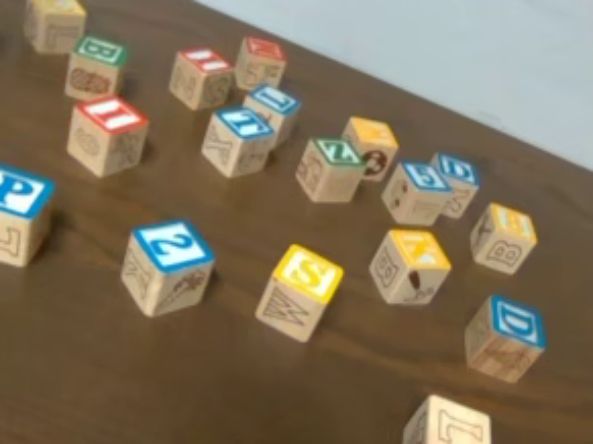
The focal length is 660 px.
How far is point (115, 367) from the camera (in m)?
0.28
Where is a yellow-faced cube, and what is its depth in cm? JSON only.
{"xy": [306, 278], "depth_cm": 31.9}
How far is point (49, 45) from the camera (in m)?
0.44
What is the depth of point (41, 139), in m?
0.38
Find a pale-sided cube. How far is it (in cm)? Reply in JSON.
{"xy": [170, 257], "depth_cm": 29.7}
